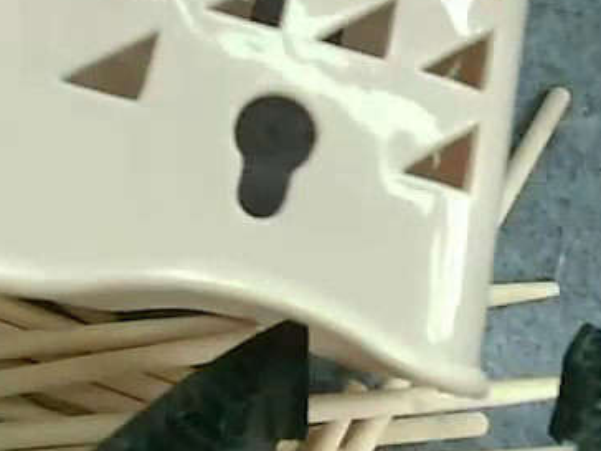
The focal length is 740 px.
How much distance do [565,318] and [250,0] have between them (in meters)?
0.12

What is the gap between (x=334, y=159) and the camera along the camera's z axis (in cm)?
10.1

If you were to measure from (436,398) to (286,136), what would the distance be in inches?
3.85

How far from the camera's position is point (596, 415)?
0.10 meters

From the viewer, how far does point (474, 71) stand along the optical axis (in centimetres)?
10.9

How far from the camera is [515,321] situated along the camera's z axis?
18.7 centimetres

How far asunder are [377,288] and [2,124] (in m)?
0.05

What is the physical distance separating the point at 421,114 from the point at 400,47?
0.01 meters

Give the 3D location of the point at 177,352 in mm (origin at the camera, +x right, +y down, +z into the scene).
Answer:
(-26, 27, 163)

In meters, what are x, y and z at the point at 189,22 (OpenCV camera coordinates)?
(-0.015, -0.028, 0.102)

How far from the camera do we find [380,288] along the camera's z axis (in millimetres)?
99

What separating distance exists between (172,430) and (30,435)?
2.81 inches

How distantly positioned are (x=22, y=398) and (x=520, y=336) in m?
0.12

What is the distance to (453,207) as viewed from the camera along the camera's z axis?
0.340 ft

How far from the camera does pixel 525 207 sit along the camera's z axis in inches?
7.47

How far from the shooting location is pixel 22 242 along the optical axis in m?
0.09

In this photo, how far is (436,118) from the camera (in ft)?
0.34

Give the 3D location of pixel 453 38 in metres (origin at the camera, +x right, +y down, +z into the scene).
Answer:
(0.023, -0.028, 0.108)
